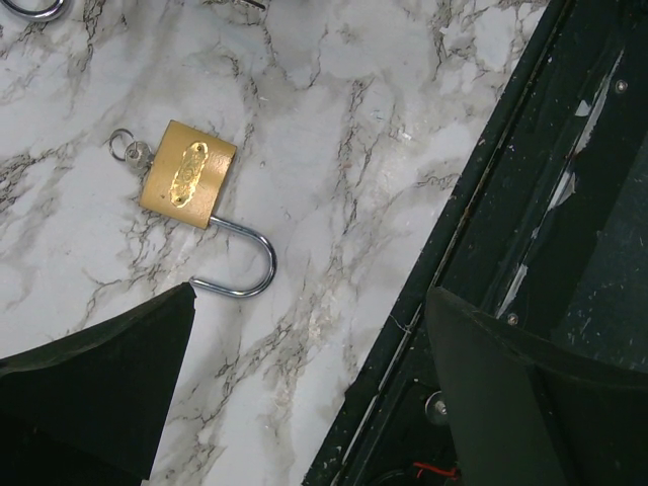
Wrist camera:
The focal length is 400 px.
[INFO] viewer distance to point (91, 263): 29 centimeters
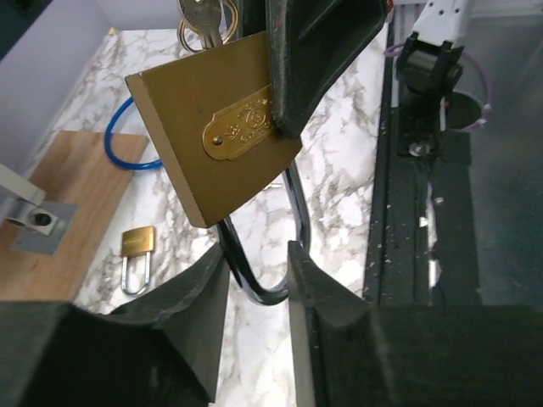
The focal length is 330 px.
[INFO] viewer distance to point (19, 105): 69 centimeters
